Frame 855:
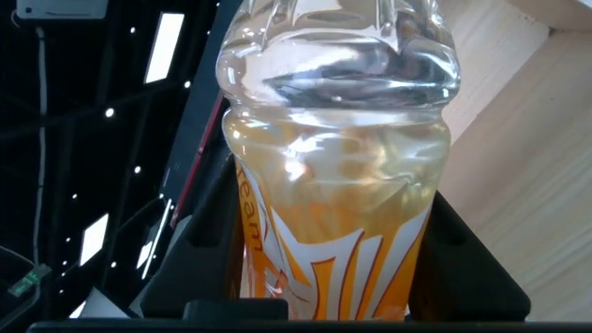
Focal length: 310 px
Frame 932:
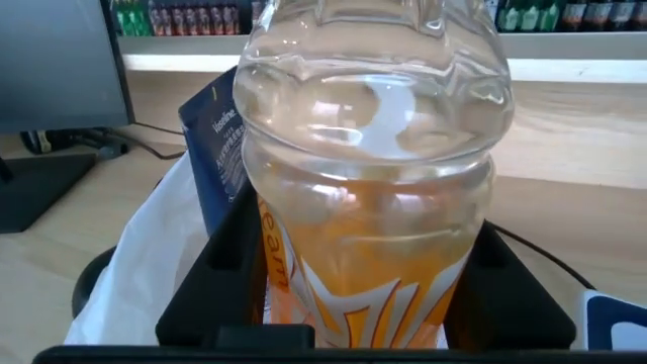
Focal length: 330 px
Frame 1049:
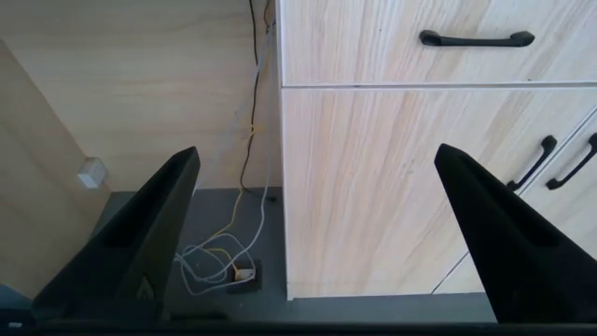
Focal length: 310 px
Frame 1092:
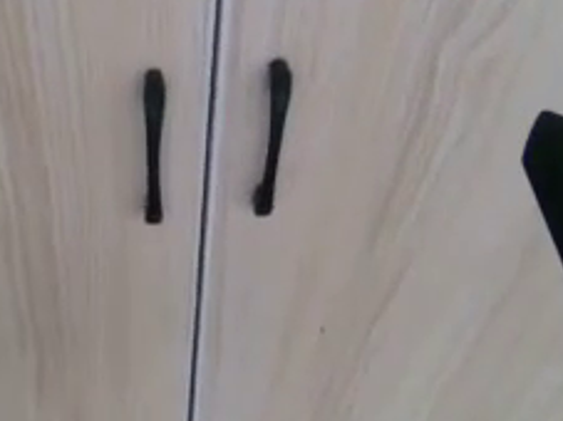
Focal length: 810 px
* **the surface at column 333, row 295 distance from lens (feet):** 2
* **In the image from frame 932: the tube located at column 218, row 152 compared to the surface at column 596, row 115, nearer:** tube located at column 218, row 152
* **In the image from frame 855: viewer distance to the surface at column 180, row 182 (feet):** 7
